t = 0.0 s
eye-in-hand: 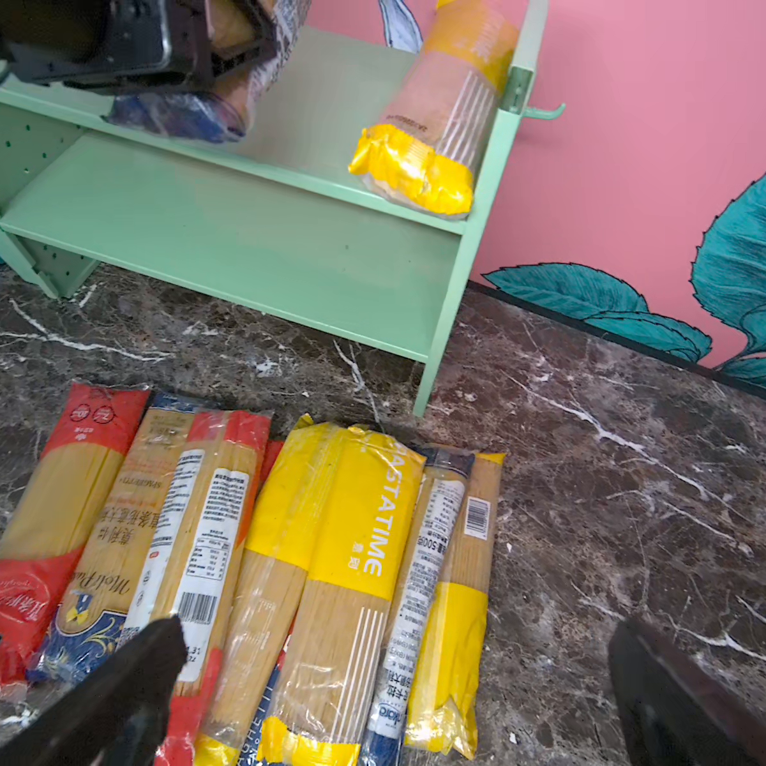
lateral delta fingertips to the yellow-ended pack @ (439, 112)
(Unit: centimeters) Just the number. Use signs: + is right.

3.4

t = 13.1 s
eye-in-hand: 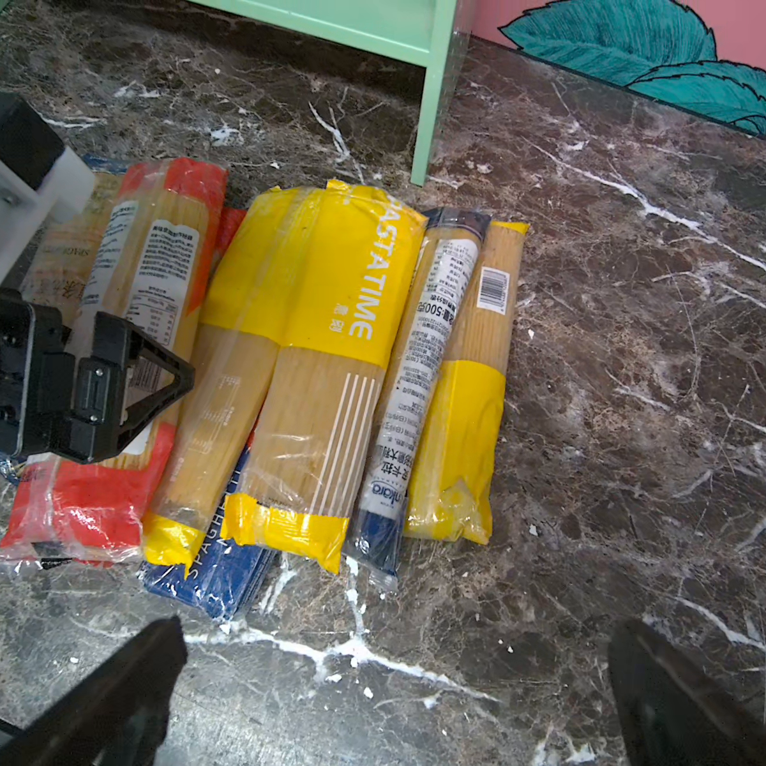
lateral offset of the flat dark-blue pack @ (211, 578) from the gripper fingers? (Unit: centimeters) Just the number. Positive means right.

-11.3

